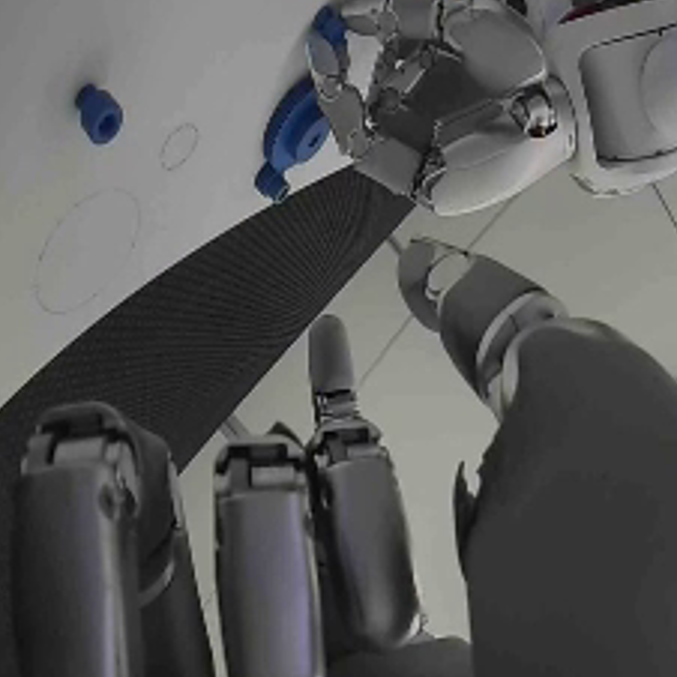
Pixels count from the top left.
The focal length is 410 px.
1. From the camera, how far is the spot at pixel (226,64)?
7.7 inches
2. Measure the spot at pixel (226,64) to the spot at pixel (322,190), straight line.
11.1 inches
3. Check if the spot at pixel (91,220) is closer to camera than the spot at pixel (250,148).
Yes
